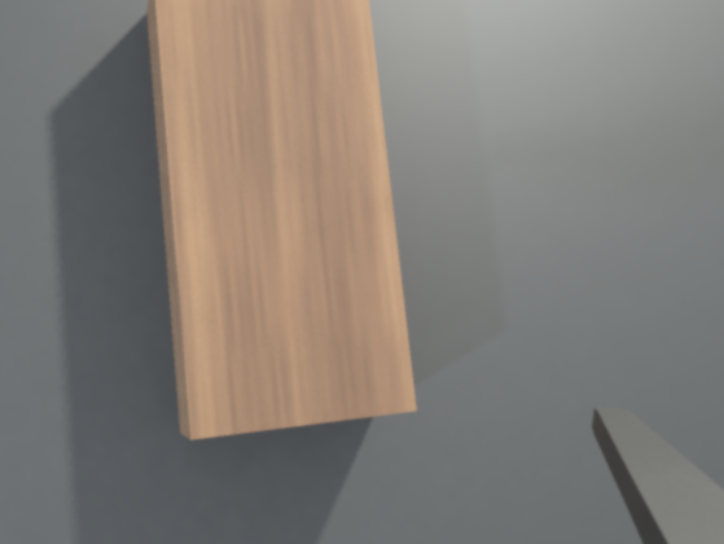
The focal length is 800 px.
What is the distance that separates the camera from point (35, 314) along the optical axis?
20.6 cm

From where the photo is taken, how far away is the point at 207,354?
0.611ft

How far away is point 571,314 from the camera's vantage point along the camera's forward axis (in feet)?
0.83

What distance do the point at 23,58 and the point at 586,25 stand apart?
177 millimetres

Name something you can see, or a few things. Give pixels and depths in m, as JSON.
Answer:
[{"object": "block", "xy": [275, 196], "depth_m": 0.196}]

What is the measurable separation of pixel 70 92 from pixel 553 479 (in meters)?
0.18

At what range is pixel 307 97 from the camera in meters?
0.20

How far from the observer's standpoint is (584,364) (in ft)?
0.82

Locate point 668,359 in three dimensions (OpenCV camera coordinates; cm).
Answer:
(9.9, 2.8, 26.0)

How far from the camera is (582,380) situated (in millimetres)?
249

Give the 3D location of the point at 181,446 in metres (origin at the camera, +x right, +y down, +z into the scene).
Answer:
(-0.048, 0.046, 0.212)

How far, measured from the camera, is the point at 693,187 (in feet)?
0.89

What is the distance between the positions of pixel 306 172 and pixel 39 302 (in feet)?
0.25

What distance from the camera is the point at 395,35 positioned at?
248mm
